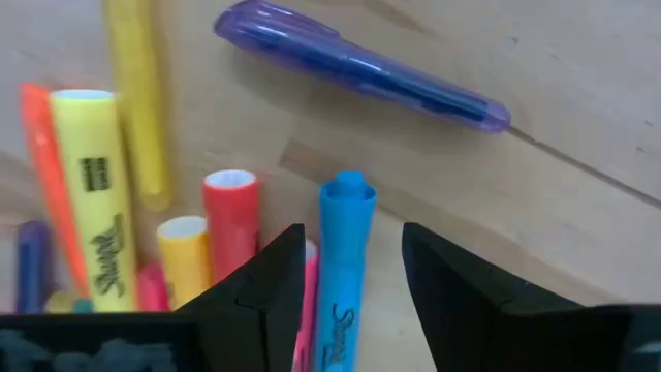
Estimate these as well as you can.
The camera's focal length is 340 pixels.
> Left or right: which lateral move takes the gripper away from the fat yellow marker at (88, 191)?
right
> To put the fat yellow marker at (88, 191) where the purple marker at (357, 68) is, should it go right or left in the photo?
right
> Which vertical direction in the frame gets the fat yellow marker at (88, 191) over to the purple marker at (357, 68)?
up
